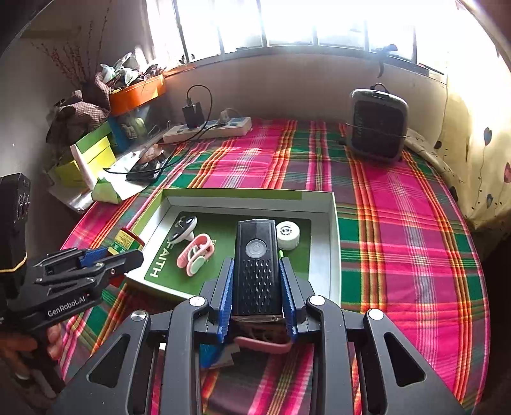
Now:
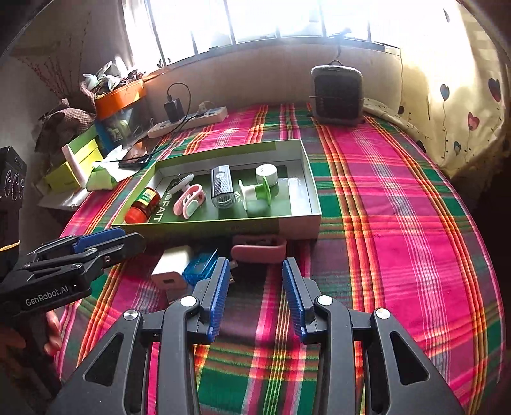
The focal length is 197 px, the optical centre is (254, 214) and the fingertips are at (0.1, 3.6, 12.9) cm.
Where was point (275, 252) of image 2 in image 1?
[280, 348]
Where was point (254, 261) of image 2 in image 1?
[257, 350]
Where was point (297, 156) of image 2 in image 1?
[325, 209]
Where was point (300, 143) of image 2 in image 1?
[331, 196]
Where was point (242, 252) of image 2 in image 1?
[246, 343]
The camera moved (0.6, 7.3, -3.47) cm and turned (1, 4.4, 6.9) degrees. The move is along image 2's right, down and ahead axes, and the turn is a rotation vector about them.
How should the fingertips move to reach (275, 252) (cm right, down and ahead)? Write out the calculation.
Same point in image 1: (280, 348)
Lens distortion: too large to triangulate
Estimated depth: about 16.1 cm
Right of the camera = (x - centre x) * depth / focal length = (275 - 254) * 16.1 / 197 = 1.7 cm
Down from the camera = (y - centre y) * depth / focal length = (252 - 214) * 16.1 / 197 = 3.1 cm
Offset = (right, down, depth) - fingertips = (1.7, 3.1, 16.1) - (0.1, 3.6, 12.9) = (1.6, -0.5, 3.2) cm
If I closed now, would that point be between the fingertips? no
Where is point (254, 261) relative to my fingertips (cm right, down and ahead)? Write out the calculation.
Same point in image 1: (257, 350)
Lens distortion: too large to triangulate
Estimated depth: about 16.7 cm
Right of the camera = (x - centre x) * depth / focal length = (254 - 254) * 16.7 / 197 = 0.0 cm
Down from the camera = (y - centre y) * depth / focal length = (261 - 214) * 16.7 / 197 = 4.0 cm
Offset = (right, down, depth) - fingertips = (0.0, 4.0, 16.7) - (0.1, 3.6, 12.9) = (-0.1, 0.4, 3.8) cm
If I closed now, would that point be between the fingertips? no
